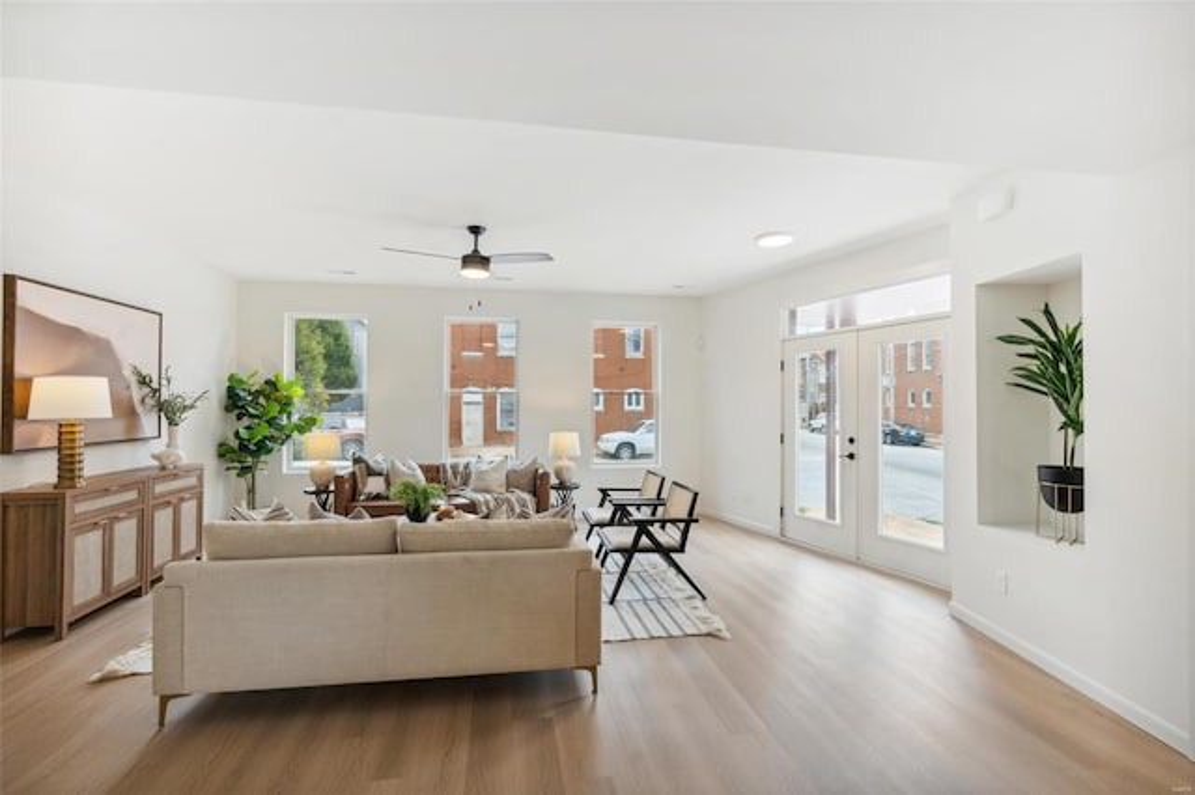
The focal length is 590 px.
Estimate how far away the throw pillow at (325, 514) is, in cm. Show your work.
Edges: (308, 517), (349, 519)
Physical size ≈ 22.5 cm
Size in the image = sqrt((349 - 308)^2 + (519 - 517)^2) = 41 px
Depth = focal length * physical size / size in the image = 590 * 22.5 / 41 = 323.8 cm
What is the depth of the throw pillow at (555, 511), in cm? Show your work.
Edges: (532, 516), (573, 512)
Physical size ≈ 23.2 cm
Size in the image = sqrt((573 - 532)^2 + (516 - 512)^2) = 41 px
Depth = focal length * physical size / size in the image = 590 * 23.2 / 41 = 333.9 cm
